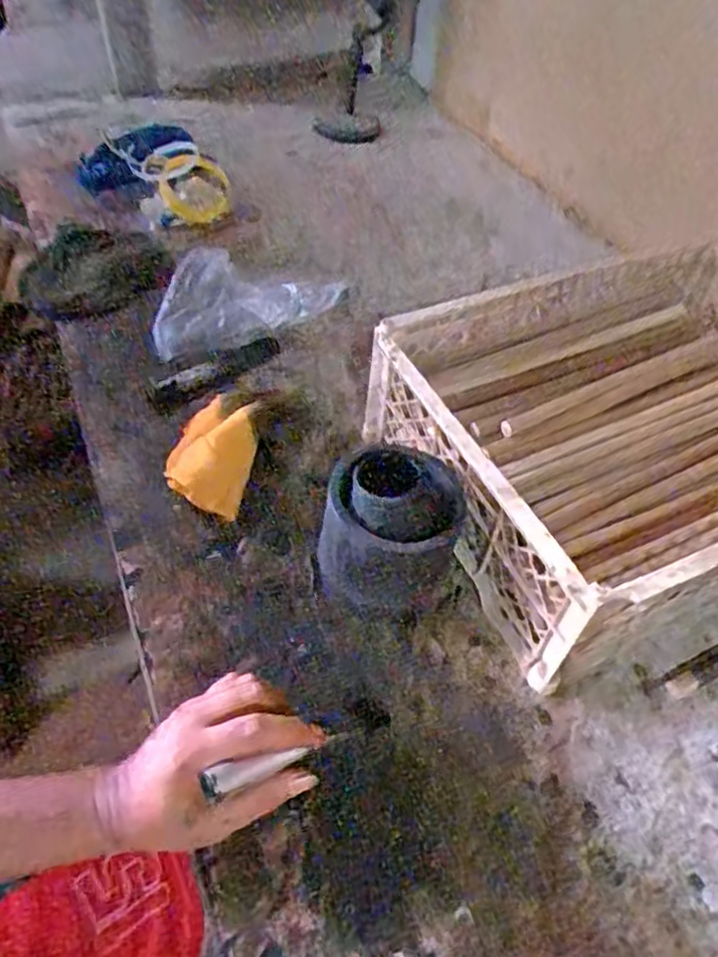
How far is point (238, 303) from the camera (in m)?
0.724
